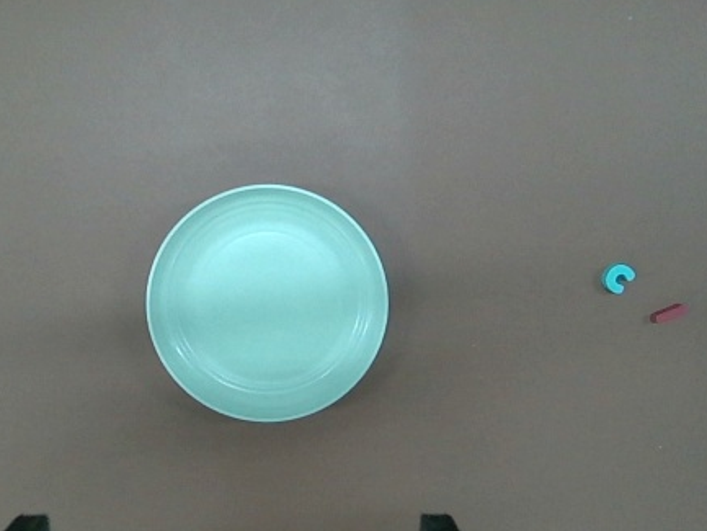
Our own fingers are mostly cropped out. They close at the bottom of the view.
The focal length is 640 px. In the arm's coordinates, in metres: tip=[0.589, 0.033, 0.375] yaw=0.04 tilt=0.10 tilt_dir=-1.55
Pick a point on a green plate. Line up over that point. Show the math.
Green plate: at (265, 283)
Spot straight below the gripper: (264, 278)
Offset right in the image ≈ 0.001 m
Offset up in the image ≈ -0.004 m
Image right, in the arm's axes = (cos(yaw), sin(yaw)) = (cos(0.04), sin(0.04)) = (0.999, 0.040)
Image up, in the arm's axes = (-sin(yaw), cos(yaw)) = (-0.040, 0.999)
Move = offset right × image right + offset up × image up = 0.001 × (0.999, 0.040) + (-0.004) × (-0.040, 0.999) = (0.001, -0.004) m
Target = tip + move = (0.589, 0.033) + (0.001, -0.004) = (0.590, 0.029) m
Length of the move = √(0.001² + (-0.004)²) = 0.004 m
Lined up already (within 0.02 m)? 0.004 < 0.02, so yes
